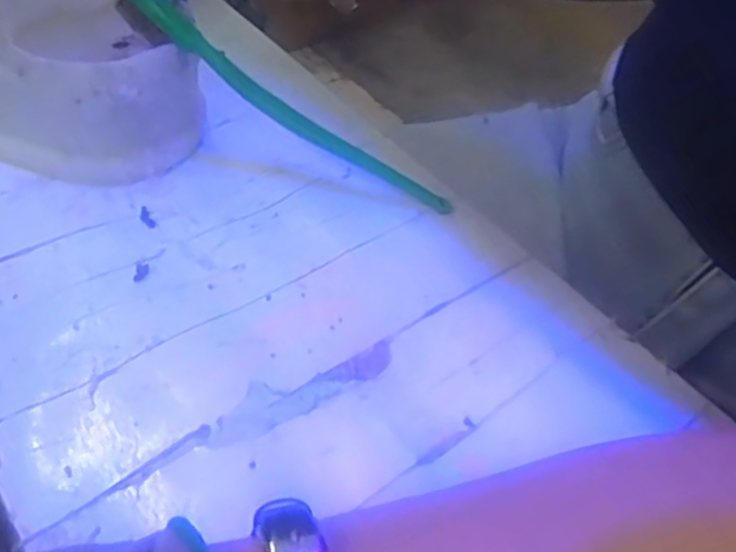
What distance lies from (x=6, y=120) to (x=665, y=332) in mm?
323

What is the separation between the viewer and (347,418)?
25.9cm

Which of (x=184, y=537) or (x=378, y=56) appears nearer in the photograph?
(x=184, y=537)

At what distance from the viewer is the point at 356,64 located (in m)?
2.053

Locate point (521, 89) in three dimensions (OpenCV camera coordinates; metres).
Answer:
(0.427, -0.522, 2.123)

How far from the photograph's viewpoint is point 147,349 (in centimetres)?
26.5

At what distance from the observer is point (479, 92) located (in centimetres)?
208.6

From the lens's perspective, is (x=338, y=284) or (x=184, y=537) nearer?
(x=184, y=537)

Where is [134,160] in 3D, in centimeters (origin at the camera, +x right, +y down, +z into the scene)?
(-10.5, -5.2, 32.6)

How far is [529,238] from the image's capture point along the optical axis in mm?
476

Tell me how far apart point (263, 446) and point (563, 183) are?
302mm

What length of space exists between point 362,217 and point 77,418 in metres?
0.153

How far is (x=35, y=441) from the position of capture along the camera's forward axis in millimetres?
233

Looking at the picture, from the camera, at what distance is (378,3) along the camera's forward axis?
86.69 inches

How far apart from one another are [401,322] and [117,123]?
0.480 feet

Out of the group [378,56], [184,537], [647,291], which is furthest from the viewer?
[378,56]

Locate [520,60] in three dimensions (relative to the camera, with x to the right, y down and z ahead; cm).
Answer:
(43.3, -61.7, 216.8)

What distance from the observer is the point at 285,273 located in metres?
0.306

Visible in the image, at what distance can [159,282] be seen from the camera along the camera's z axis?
0.291m

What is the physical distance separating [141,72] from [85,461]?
6.36 inches

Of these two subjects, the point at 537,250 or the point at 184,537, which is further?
the point at 537,250

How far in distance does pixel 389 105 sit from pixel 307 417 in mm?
1752

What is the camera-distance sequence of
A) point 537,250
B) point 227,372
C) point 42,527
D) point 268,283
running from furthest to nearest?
point 537,250, point 268,283, point 227,372, point 42,527
